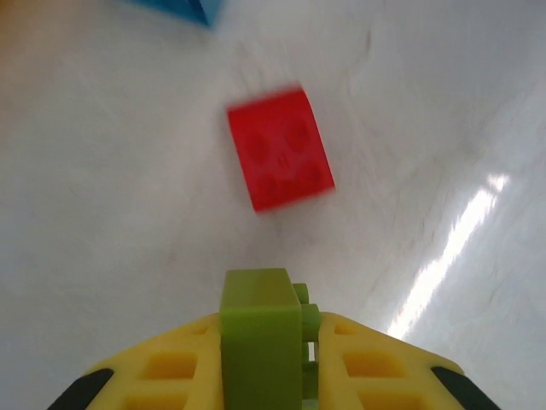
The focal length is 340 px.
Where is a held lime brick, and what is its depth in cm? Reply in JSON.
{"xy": [260, 328], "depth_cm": 7.5}
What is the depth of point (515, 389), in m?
0.139
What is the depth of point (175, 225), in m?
0.146
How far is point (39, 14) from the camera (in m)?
0.150
